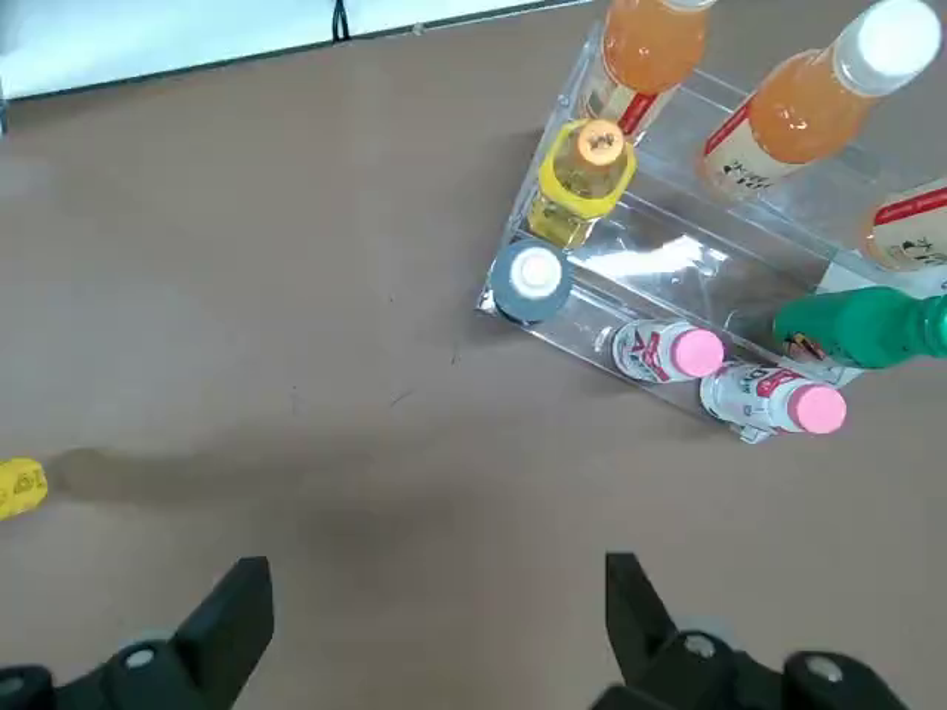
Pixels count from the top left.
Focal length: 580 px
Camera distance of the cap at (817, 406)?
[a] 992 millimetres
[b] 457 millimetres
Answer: b
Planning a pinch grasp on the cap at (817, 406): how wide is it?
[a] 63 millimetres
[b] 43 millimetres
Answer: b
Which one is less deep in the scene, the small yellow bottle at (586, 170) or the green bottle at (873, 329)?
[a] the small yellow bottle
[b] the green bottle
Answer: a
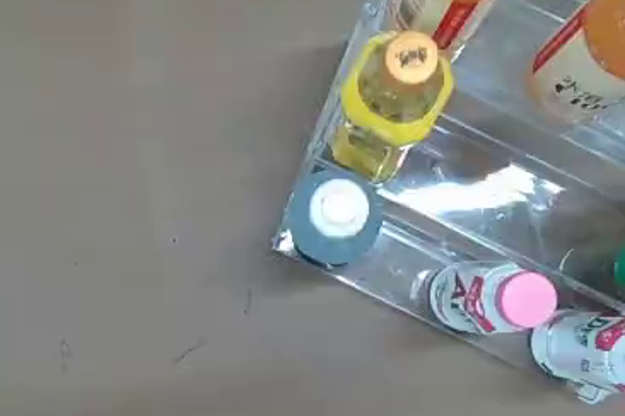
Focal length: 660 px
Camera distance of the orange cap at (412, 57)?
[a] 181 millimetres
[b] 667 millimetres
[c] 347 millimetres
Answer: c
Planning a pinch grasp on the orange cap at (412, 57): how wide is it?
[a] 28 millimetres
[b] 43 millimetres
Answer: a
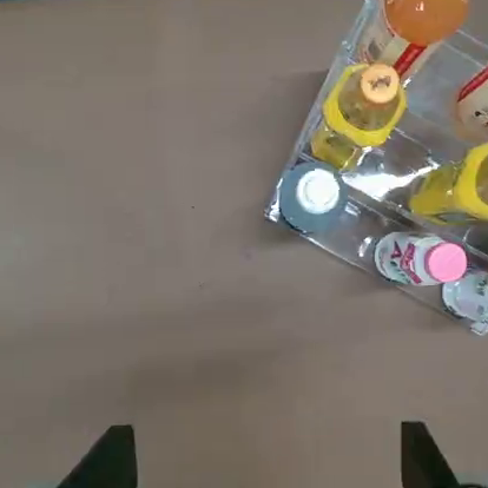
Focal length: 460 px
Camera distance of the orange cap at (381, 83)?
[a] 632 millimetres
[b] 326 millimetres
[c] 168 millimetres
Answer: b
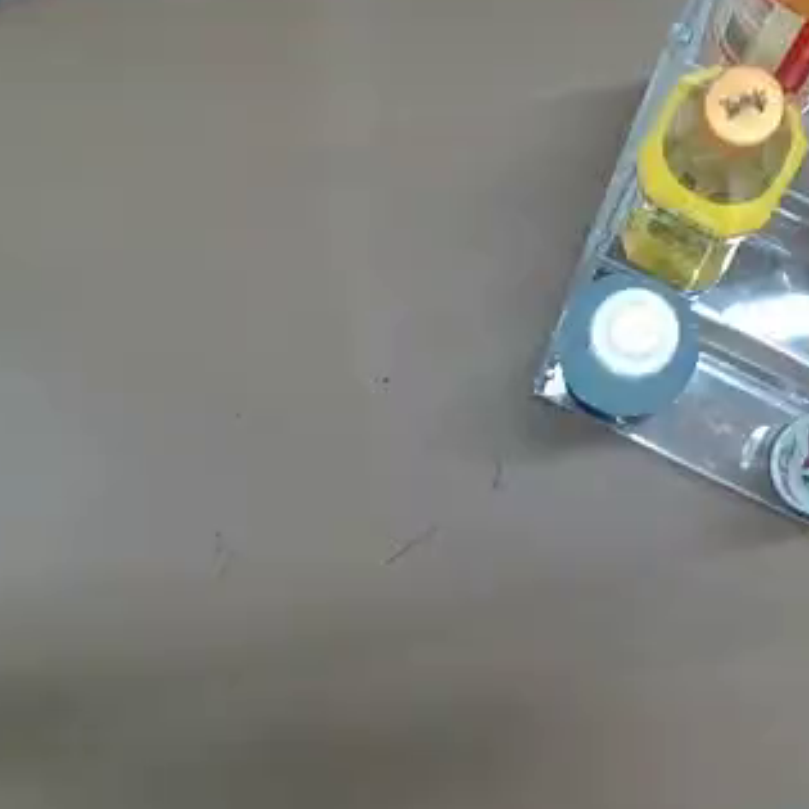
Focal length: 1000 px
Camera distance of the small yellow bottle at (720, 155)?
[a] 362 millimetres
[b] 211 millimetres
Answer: a
